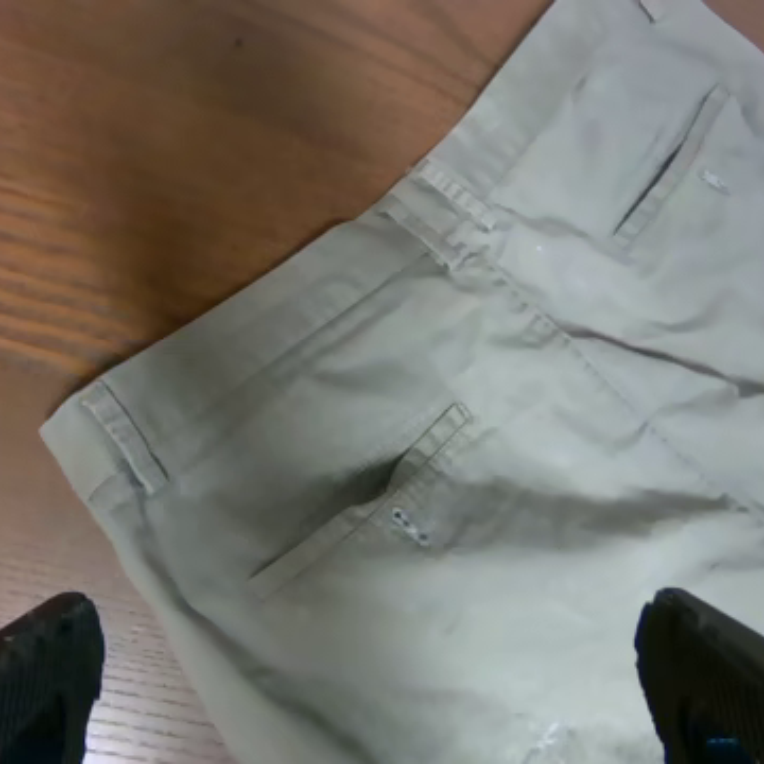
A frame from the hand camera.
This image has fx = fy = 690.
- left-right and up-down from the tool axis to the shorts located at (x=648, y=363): Right by 0.156 m, then down by 0.089 m.
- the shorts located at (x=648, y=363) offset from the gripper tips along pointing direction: 0.284 m.
